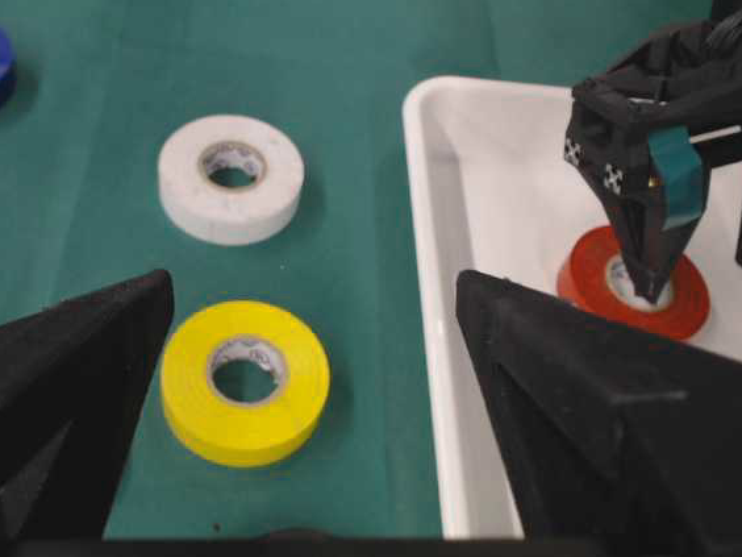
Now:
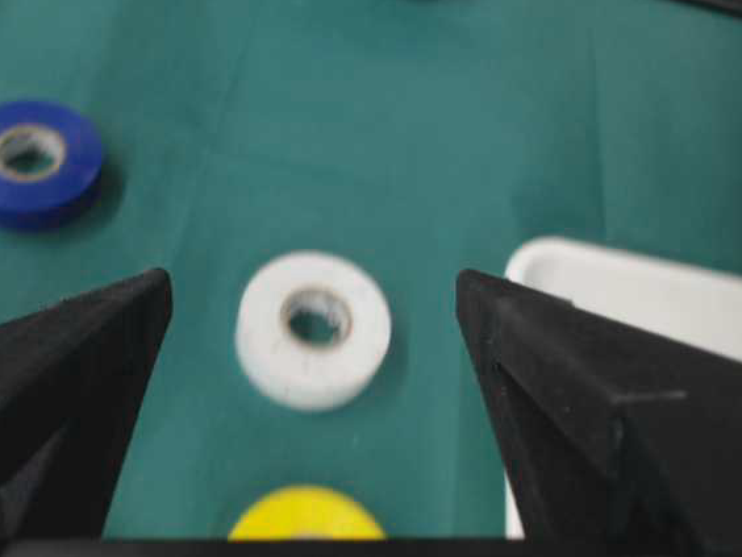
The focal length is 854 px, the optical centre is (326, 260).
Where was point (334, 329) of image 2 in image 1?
[252, 176]
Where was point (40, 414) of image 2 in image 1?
on the gripper
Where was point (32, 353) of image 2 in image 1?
on the gripper
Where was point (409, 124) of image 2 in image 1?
[305, 0]
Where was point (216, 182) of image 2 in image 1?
[126, 66]
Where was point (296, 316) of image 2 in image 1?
[215, 169]
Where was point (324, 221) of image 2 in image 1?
[232, 89]
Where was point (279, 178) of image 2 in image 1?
[186, 57]
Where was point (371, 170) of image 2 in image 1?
[273, 42]
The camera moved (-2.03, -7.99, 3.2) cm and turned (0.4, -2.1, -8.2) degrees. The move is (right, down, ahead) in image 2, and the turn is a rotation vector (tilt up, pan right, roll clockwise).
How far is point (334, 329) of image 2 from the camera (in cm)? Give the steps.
Match in image 1: (252, 176)
Lens distortion: small
With the camera's turn undone = (252, 176) rotated by (-0.4, 2.1, 8.2) degrees = (296, 175)
Disparity in y = 175 − 329 = -154 px
Pixels from centre = 175 − 260 = -85 px
Depth = (focal length × move down − pixels from centre × move ahead) / disparity = (854 × (-7.99) − (-85) × 3.2) / (-154) = (-6823.46 − (-272)) / (-154) = -6551.46 / (-154) = 42.5 cm
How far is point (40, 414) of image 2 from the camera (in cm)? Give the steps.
Match in image 1: it moves with the camera, so can't triangulate
Estimated depth ≈ 10.0 cm
